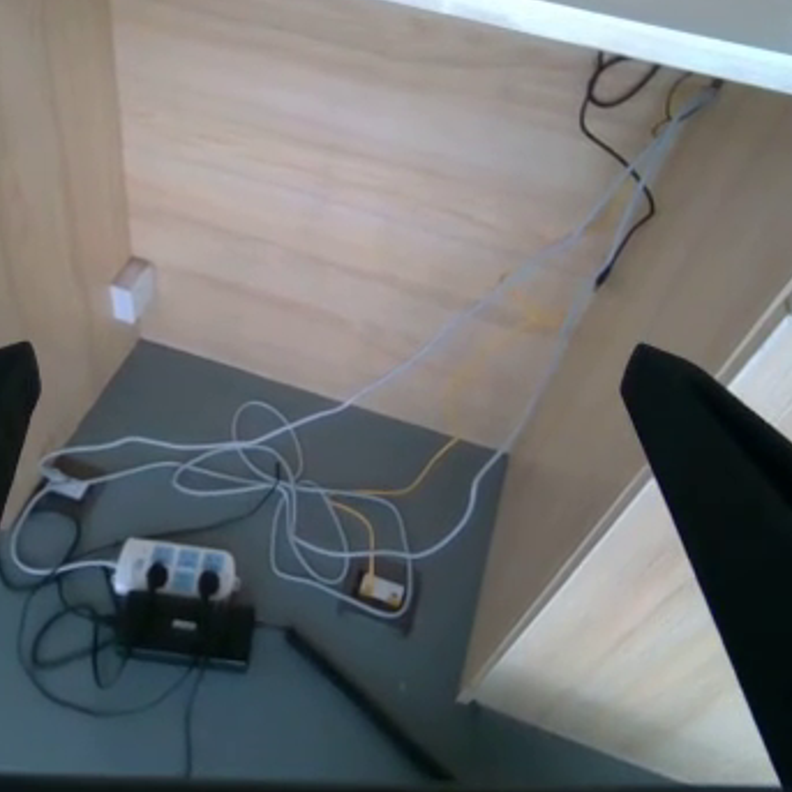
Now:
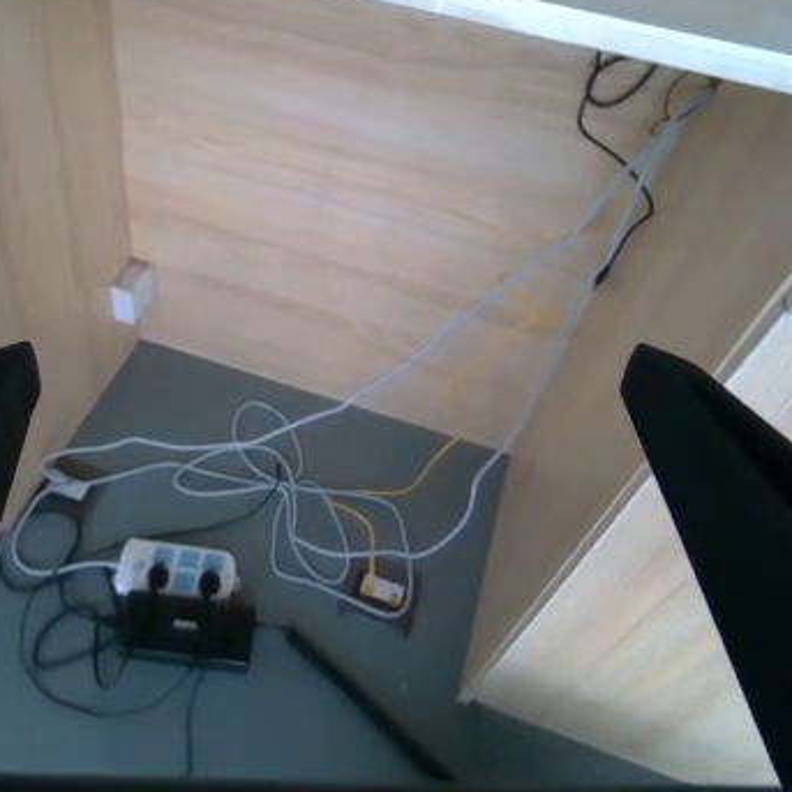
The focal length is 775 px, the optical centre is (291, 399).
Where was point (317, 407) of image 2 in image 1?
[317, 407]
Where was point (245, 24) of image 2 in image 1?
[246, 22]
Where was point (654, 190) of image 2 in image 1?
[656, 190]
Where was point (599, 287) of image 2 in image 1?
[600, 288]
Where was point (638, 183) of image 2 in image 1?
[640, 184]
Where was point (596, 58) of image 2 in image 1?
[599, 58]
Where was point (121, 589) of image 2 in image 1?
[120, 589]
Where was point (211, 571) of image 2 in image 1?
[210, 571]
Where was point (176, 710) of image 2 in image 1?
[175, 709]
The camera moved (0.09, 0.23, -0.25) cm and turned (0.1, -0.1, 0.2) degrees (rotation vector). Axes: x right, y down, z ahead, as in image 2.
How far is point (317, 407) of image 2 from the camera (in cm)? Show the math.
Same point in image 1: (317, 407)
Lens distortion: small
Corrected for the turn = (317, 407) rotated by (-0.1, 0.1, -0.2) degrees = (318, 408)
Shift in x = 318 - 317 = 1 px, too small to triangulate
Depth ≈ 136.9 cm
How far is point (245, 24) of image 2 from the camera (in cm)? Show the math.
Same point in image 1: (246, 22)
Lens distortion: small
Corrected for the turn = (246, 22) rotated by (-0.1, 0.1, -0.2) degrees = (246, 24)
Shift in x = 246 - 245 = 1 px, too small to triangulate
Depth ≈ 94.4 cm
